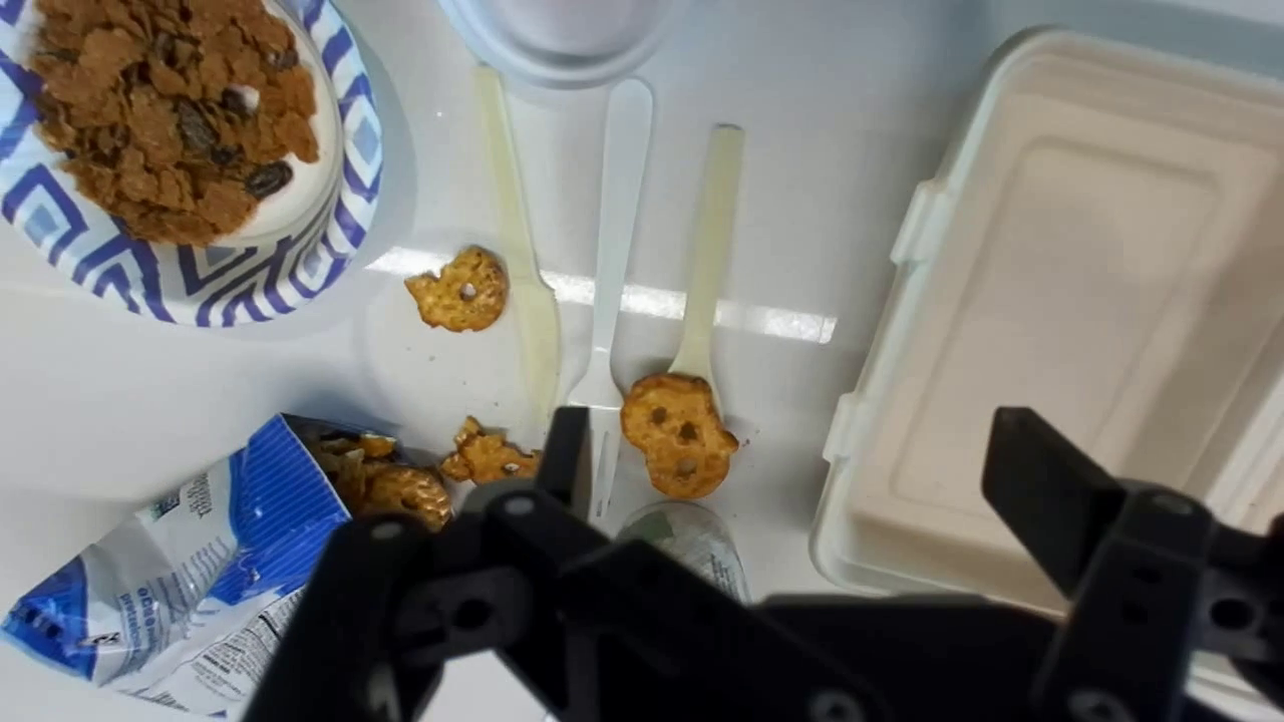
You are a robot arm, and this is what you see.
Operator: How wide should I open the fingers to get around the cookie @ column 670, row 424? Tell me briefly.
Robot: Around 3.6 cm, I'd say.
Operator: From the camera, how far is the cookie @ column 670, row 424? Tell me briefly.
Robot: Maybe 31.7 cm.
